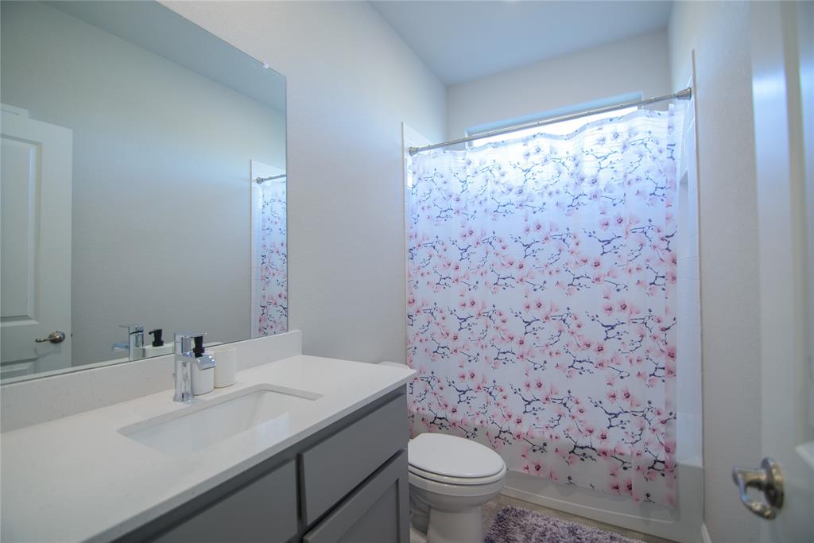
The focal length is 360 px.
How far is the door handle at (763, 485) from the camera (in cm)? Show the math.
Edge pixels: (754, 469), (772, 519)
True span ≈ 7.9 cm
Span in the image = √((772 - 754)² + (519 - 469)²) = 53 px
Depth = focal length × true span / span in the image = 360 × 7.9 / 53 = 53.7 cm
